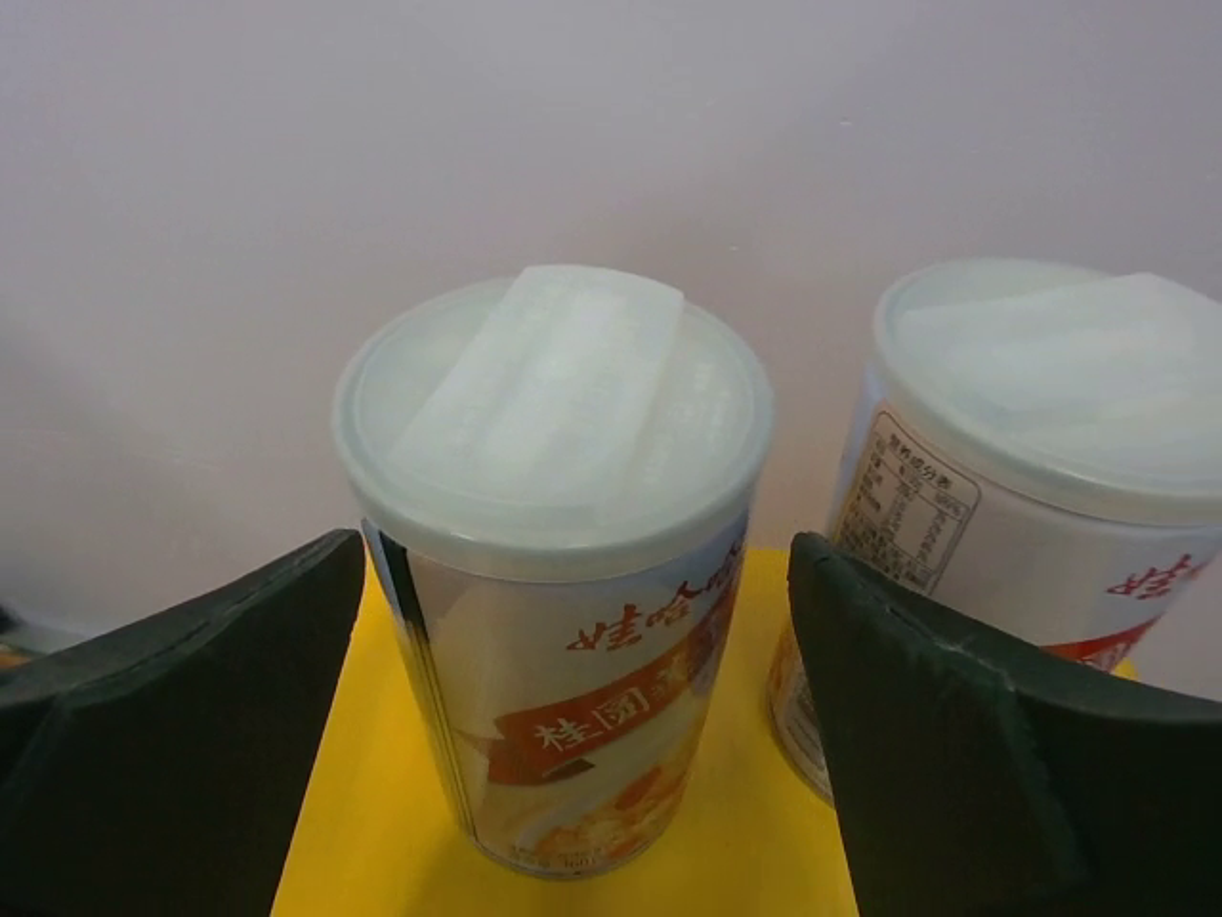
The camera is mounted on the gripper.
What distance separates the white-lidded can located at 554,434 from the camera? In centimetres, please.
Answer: Around 10 cm.
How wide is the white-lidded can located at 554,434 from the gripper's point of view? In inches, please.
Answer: My estimate is 2 in.
